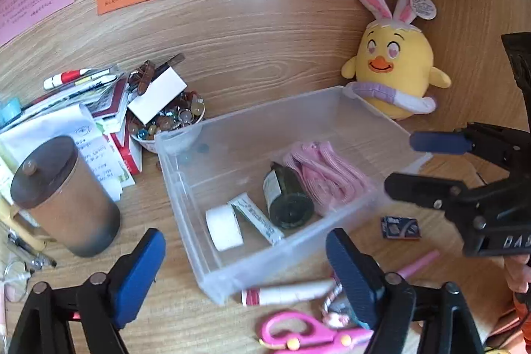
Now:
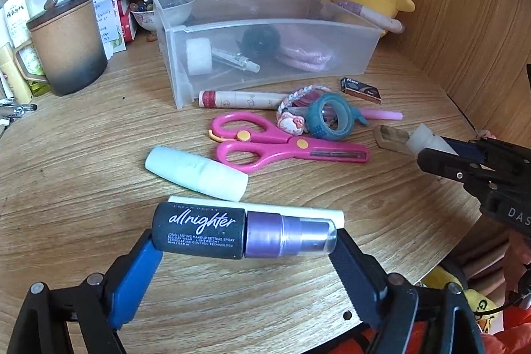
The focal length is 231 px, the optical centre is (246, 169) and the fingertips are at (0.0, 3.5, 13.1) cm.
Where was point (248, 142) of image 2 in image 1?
[298, 350]
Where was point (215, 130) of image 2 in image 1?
[265, 339]
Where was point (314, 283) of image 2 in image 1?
out of view
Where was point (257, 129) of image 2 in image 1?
[304, 331]
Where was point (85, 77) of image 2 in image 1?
[102, 244]
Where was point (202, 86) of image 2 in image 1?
[241, 278]
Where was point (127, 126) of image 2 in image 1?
[172, 325]
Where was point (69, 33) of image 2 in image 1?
[70, 212]
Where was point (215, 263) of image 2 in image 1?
out of view
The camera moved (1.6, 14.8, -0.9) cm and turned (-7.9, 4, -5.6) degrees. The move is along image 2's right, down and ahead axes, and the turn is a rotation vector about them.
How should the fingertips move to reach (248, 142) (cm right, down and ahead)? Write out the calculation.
Same point in image 1: (298, 350)
Lens distortion: too large to triangulate
Depth by eye ≈ 17.0 cm
Right of the camera = (x - centre x) * depth / focal length = (248 - 246) * 17.0 / 231 = 0.1 cm
Down from the camera = (y - centre y) * depth / focal length = (142 - 169) * 17.0 / 231 = -2.0 cm
Offset = (right, down, depth) - fingertips = (0.1, -2.0, 17.0) - (0.0, 3.5, 13.1) = (0.1, -5.5, 3.9) cm
Between the fingers? no
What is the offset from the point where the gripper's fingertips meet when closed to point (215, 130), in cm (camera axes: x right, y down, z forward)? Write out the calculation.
Same point in image 1: (265, 339)
Lens distortion: too large to triangulate
Depth by eye ≈ 17.7 cm
Right of the camera = (x - centre x) * depth / focal length = (215 - 246) * 17.7 / 231 = -2.4 cm
Down from the camera = (y - centre y) * depth / focal length = (130 - 169) * 17.7 / 231 = -3.0 cm
Offset = (right, down, depth) - fingertips = (-2.4, -3.0, 17.7) - (0.0, 3.5, 13.1) = (-2.4, -6.5, 4.6) cm
Between the fingers? no
